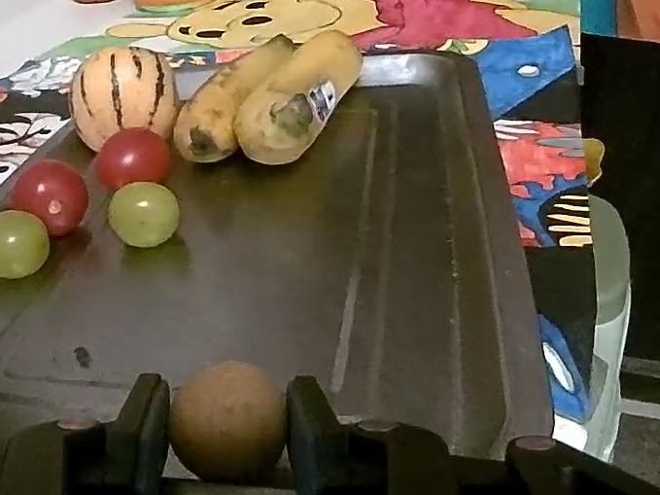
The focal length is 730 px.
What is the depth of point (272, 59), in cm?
35.2
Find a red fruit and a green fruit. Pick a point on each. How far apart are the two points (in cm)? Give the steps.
Red fruit: pixel (49, 190), depth ≈ 27.0 cm
Green fruit: pixel (146, 212), depth ≈ 25.8 cm
Difference in the image plane ≈ 4.0 cm
Depth difference = 27.0 − 25.8 = 1.2 cm
Straight-line distance = √(difference in the image plane² + depth difference²) = √(4.0² + 1.2²) = 4.2 cm
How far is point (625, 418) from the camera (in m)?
0.933
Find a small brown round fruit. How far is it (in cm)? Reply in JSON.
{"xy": [226, 413], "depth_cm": 13.0}
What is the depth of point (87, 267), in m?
0.256
